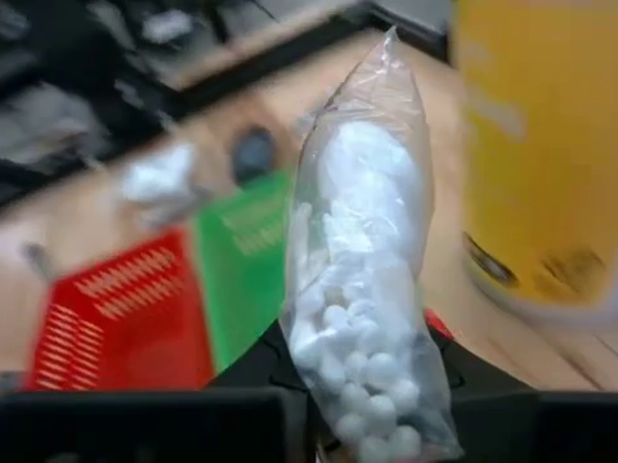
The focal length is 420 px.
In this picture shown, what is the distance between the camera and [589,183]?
6.58 inches

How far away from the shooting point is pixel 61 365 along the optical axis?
0.280 meters

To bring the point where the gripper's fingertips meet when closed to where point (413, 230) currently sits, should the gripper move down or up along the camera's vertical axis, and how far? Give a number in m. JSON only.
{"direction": "up", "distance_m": 0.019}

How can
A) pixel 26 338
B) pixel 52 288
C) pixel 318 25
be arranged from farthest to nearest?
1. pixel 318 25
2. pixel 26 338
3. pixel 52 288

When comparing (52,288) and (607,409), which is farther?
(52,288)

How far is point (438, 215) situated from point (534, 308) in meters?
0.106

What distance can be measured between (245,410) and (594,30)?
5.90 inches

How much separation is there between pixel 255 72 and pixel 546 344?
0.474m

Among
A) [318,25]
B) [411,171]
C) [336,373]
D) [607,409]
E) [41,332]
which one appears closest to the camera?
[607,409]

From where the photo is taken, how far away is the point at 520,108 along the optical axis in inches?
6.19

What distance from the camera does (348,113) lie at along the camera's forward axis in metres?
0.097

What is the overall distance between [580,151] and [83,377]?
32.4cm

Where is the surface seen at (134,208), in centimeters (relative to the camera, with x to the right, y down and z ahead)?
(-19.0, -2.5, 45.1)

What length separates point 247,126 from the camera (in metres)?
0.500

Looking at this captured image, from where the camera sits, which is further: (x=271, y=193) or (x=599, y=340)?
(x=271, y=193)

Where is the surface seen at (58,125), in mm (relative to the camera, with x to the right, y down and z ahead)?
(-397, -168, 651)

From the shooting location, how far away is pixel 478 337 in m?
0.254

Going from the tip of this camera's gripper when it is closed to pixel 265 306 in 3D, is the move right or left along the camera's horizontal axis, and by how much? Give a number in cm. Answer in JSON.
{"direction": "left", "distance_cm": 4.1}

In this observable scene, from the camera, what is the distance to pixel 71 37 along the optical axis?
441 millimetres

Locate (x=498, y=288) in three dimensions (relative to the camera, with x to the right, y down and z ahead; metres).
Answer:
(0.113, 0.034, 0.250)

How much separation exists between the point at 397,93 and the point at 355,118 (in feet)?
0.042

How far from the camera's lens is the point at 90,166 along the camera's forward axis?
0.536 metres

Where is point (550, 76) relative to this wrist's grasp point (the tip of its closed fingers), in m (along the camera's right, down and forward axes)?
(0.073, -0.071, 0.033)

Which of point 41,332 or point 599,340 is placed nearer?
point 599,340

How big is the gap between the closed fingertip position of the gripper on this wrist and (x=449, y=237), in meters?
0.221

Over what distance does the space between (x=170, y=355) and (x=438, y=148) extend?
0.933 ft

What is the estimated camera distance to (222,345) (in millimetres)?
230
